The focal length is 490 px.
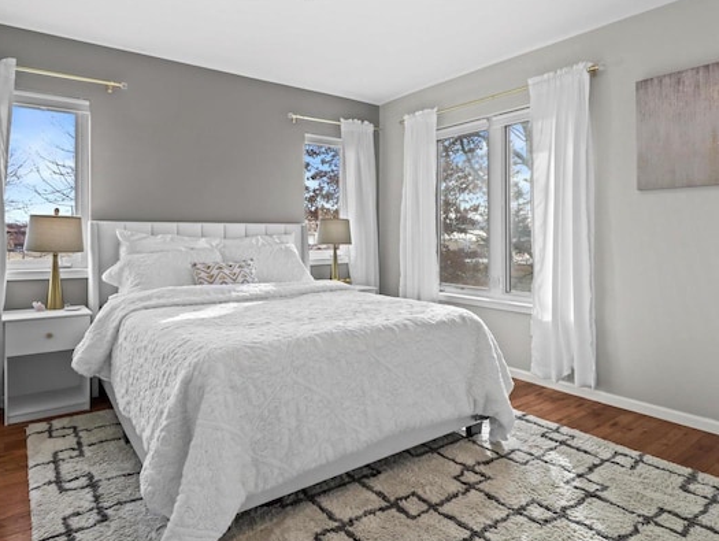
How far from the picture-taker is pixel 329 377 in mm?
1983

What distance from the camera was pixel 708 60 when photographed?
2736mm

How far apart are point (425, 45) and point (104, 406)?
341 centimetres

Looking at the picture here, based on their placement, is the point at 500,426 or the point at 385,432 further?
the point at 500,426

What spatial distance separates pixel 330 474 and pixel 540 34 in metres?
3.18

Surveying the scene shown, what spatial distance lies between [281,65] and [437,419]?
3053 mm

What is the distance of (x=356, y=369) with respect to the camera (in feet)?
6.80

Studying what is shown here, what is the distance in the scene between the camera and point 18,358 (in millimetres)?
3347

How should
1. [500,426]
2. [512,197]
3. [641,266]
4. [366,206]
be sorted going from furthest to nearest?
[366,206]
[512,197]
[641,266]
[500,426]

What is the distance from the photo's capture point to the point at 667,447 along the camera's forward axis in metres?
2.64

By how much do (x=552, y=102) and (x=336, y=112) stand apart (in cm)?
214

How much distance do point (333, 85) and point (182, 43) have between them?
146cm

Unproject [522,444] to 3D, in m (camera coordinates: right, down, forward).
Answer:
(0.87, 0.93, 2.64)

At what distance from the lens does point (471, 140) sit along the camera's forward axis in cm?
432

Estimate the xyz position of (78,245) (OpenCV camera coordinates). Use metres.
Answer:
(-1.83, -0.16, 3.15)

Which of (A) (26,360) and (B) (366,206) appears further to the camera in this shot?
(B) (366,206)

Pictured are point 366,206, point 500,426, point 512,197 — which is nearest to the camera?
point 500,426

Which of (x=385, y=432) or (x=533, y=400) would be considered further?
(x=533, y=400)

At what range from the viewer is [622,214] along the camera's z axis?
317 centimetres

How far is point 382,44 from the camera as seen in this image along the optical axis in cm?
355

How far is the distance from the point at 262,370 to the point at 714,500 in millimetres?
1969

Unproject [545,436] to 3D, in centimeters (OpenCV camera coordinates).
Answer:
(104, 92, 275)

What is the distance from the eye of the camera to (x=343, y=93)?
15.6ft
